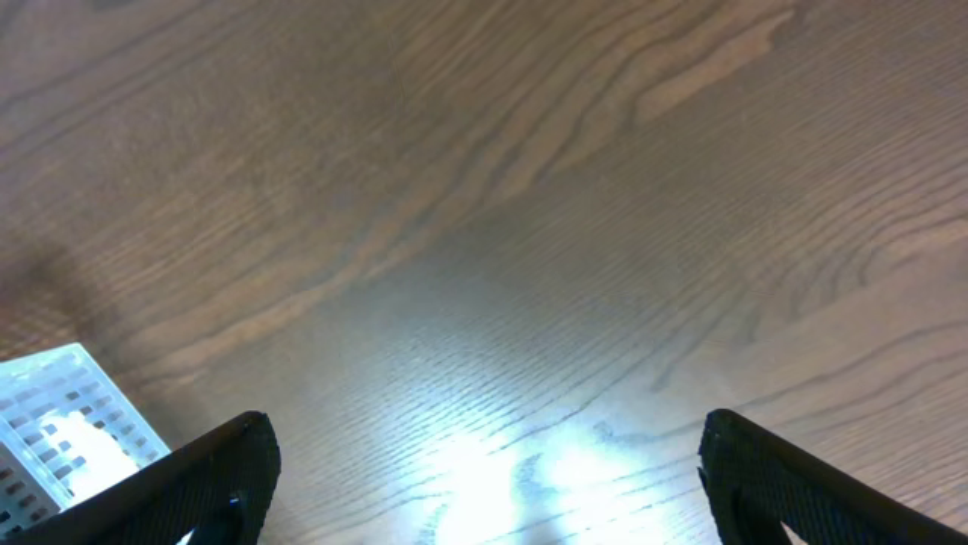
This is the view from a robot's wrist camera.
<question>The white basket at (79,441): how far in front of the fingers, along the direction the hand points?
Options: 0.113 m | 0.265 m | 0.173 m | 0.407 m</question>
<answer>0.173 m</answer>
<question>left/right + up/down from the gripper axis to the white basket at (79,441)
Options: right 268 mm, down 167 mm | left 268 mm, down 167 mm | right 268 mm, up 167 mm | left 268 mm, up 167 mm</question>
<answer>left 268 mm, down 167 mm</answer>
